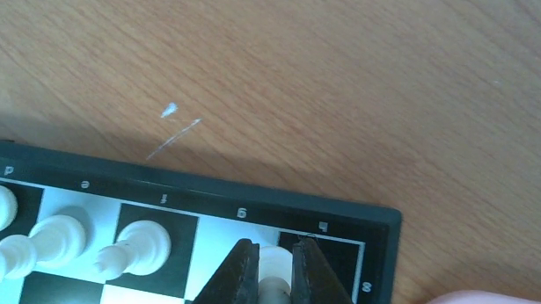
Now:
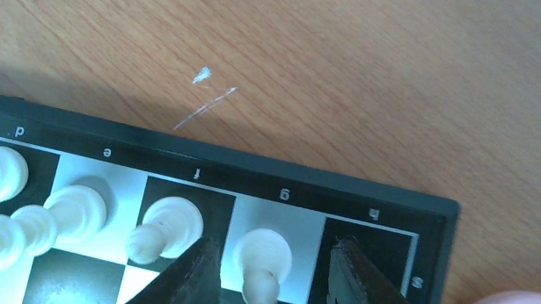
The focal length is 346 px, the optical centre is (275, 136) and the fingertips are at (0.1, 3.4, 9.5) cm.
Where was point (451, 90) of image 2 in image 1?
[394, 108]
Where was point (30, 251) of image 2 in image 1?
[11, 276]
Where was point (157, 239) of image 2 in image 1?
[121, 258]
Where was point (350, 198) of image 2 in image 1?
[301, 213]
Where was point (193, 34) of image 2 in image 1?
[160, 74]
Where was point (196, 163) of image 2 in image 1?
[163, 190]
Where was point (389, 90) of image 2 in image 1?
[337, 112]
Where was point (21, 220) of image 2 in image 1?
[4, 248]
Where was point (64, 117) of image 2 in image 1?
[47, 155]
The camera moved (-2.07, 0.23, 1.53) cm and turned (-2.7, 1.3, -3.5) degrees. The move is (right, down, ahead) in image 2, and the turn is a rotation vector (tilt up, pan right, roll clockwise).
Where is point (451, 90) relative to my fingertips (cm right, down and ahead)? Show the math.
In image 1: (394, 108)
Lens distortion: small
Corrected for the turn = (394, 108) rotated by (2.7, -1.3, 3.5) degrees = (388, 99)
Shift in x = 388 − 451 = -63 px
Pixels from centre = 388 − 275 = 113 px
Depth = (focal length × move right − pixels from centre × move ahead) ÷ shift = (346 × (-2.07) − 113 × 1.53) ÷ (-63) = (-716.22 − 172.89) ÷ (-63) = -889.11 ÷ (-63) = 14.1 cm
Right of the camera = (x − centre x) × depth ÷ focal length = (451 − 275) × 14.1 ÷ 346 = 7.2 cm
Down from the camera = (y − centre y) × depth ÷ focal length = (90 − 136) × 14.1 ÷ 346 = -1.9 cm
Offset = (right, down, depth) − fingertips = (7.2, -1.9, 14.1) − (0.1, 3.4, 9.5) = (7.1, -5.3, 4.6) cm
Between the fingers? no
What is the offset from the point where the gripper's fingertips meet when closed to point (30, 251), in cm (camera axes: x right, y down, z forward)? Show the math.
In image 1: (11, 276)
Lens distortion: small
Corrected for the turn = (11, 276) rotated by (2.7, -1.3, 3.5) degrees = (-5, 243)
Shift in x = -5 − 30 = -35 px
Pixels from centre = -5 − 275 = -280 px
Depth = (focal length × move right − pixels from centre × move ahead) ÷ shift = (346 × (-2.07) − (-280) × 1.53) ÷ (-35) = (-716.22 − (-428.4)) ÷ (-35) = -287.82 ÷ (-35) = 8.2 cm
Right of the camera = (x − centre x) × depth ÷ focal length = (30 − 275) × 8.2 ÷ 346 = -5.8 cm
Down from the camera = (y − centre y) × depth ÷ focal length = (251 − 136) × 8.2 ÷ 346 = 2.7 cm
Offset = (right, down, depth) − fingertips = (-5.8, 2.7, 8.2) − (0.1, 3.4, 9.5) = (-5.9, -0.7, -1.3) cm
Between the fingers? no
